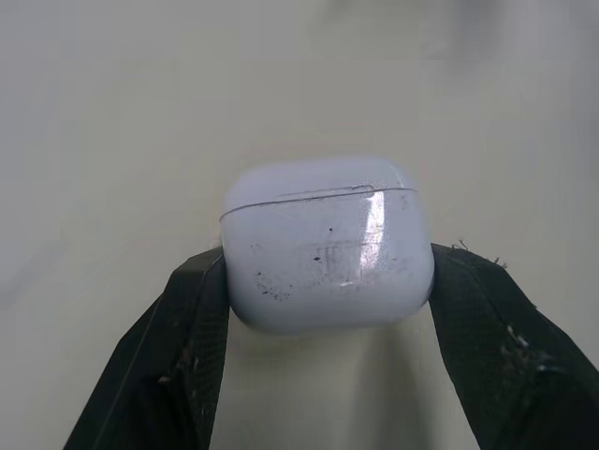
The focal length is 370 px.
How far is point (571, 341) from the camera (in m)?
0.061
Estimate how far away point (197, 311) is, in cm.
6.7
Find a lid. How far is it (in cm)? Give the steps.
Pixel: (313, 178)
Edge pixels: (229, 191), (402, 169)
Size in pixels = √((402 − 229)² + (191 − 169)²) = 174 px
Physical size ≈ 4.4 cm
Depth = focal length × physical size ÷ size in pixels = 370 × 4.4 ÷ 174 = 9.4 cm
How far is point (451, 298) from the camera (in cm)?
8.1
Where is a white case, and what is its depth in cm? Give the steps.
Pixel: (328, 244)
Edge pixels: (224, 254), (426, 235)
Size in pixels = √((426 − 224)² + (254 − 235)²) = 203 px
Physical size ≈ 4.8 cm
Depth = focal length × physical size ÷ size in pixels = 370 × 4.8 ÷ 203 = 8.7 cm
